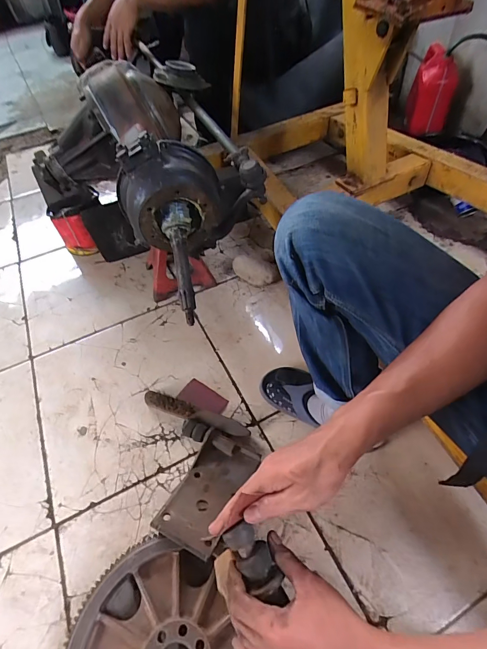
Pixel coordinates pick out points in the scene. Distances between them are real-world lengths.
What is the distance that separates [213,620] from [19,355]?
697 millimetres

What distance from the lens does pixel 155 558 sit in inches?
21.34

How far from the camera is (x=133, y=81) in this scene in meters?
0.759

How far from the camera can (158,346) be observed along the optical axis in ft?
2.787

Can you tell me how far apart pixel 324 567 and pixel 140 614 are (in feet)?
0.945

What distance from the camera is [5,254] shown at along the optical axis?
1.076 m

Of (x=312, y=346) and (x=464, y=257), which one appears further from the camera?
(x=464, y=257)

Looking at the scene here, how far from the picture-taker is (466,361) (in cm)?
33.3

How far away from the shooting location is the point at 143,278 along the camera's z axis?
98.7 cm

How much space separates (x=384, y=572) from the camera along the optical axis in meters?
0.547

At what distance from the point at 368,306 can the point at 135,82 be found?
0.733 m

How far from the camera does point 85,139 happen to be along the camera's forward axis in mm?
840

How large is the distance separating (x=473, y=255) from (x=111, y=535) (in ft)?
3.550

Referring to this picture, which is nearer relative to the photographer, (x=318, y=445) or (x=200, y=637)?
(x=318, y=445)

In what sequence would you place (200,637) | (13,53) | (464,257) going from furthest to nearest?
(13,53), (464,257), (200,637)

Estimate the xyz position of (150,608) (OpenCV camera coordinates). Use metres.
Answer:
(-0.135, 0.414, 0.505)

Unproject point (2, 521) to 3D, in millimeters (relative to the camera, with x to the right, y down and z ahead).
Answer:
(-431, 351, 620)

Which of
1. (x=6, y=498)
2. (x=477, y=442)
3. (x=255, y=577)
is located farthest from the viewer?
(x=6, y=498)

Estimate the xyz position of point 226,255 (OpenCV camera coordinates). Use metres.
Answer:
(-0.051, -0.207, 1.040)

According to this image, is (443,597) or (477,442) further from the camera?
(443,597)

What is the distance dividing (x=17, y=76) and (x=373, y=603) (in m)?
2.596

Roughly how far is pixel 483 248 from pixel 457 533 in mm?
747

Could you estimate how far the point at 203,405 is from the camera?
73.0 cm
